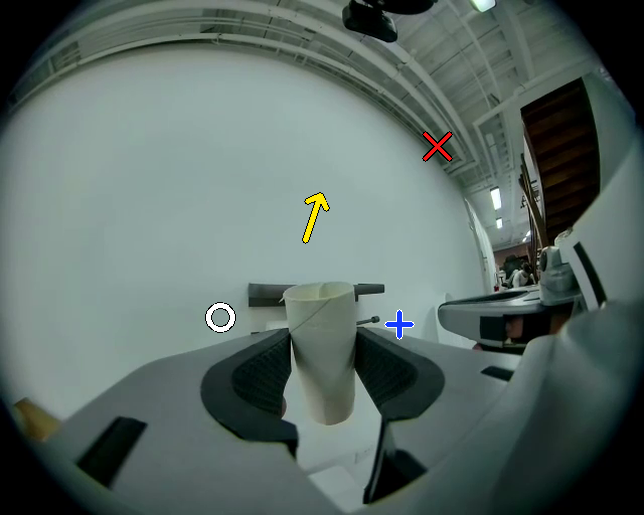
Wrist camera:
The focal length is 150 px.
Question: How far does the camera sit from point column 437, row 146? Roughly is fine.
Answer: 1.38 meters

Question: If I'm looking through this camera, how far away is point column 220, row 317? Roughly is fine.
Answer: 0.26 meters

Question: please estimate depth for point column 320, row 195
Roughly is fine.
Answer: 0.45 meters

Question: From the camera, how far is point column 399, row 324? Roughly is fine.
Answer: 0.48 meters

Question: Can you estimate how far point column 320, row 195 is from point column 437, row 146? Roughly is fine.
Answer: 2.09 meters

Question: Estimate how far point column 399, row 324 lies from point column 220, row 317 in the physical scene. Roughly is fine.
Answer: 0.54 meters

